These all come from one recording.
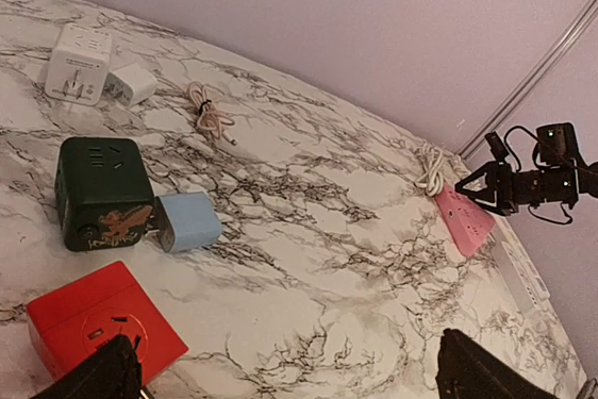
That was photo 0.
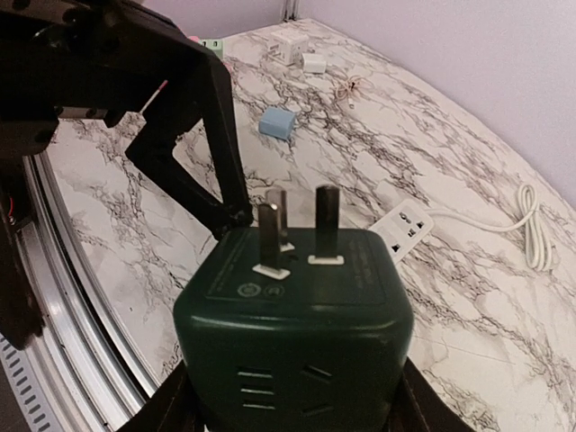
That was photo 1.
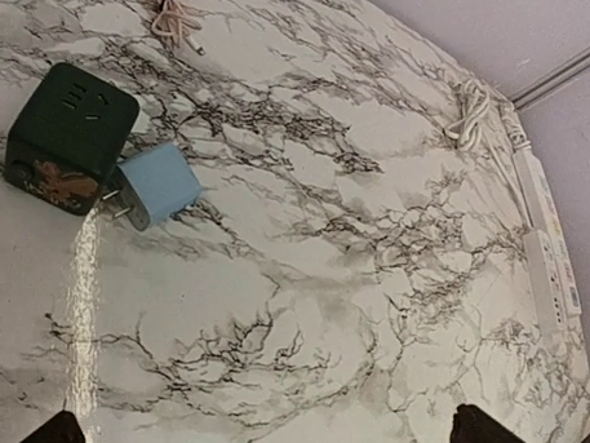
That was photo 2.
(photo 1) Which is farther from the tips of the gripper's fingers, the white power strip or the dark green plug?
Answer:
white power strip
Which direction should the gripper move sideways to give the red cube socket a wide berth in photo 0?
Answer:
right
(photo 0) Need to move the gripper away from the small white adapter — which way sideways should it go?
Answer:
right
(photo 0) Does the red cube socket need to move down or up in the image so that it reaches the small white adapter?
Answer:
up
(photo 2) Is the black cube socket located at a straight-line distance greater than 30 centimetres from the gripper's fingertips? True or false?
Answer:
False.
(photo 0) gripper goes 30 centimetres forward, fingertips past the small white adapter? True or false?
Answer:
True.
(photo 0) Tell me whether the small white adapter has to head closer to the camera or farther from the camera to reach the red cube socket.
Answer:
closer
